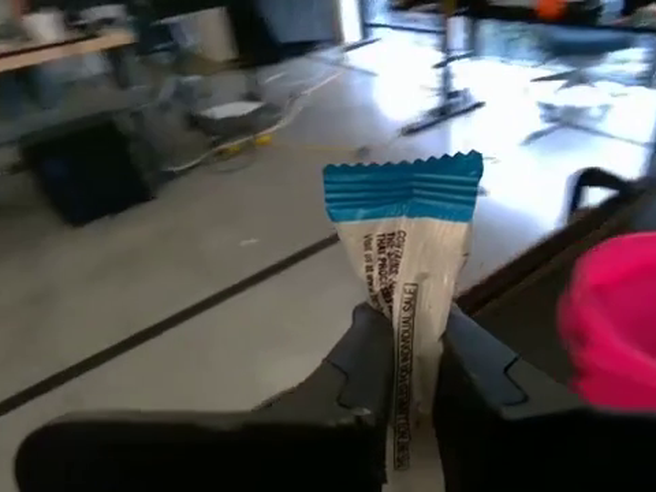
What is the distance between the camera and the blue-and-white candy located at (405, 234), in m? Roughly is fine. 0.09 m.
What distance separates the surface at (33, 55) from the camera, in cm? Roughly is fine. 235 cm.
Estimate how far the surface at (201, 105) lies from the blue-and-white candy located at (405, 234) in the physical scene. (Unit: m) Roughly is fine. 3.77 m.
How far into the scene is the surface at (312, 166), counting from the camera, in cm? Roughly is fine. 273 cm.
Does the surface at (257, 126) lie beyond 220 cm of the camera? Yes.
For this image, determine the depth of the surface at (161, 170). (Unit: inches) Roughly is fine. 115 in.
